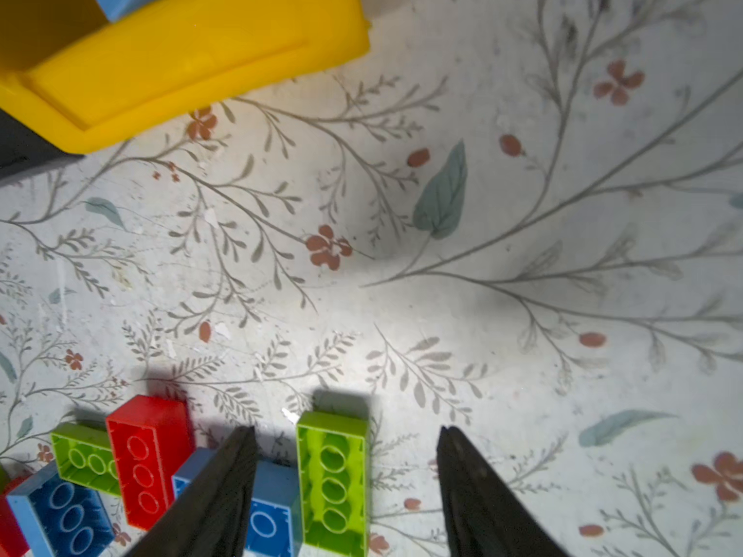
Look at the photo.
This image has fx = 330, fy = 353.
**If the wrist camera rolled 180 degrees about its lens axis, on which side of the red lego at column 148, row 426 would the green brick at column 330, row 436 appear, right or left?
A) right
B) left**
B)

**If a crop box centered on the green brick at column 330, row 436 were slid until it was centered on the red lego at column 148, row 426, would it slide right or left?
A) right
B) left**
B)

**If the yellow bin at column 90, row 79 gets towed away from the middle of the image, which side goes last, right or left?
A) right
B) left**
A)

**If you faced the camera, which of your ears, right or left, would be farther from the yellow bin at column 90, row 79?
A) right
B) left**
B)

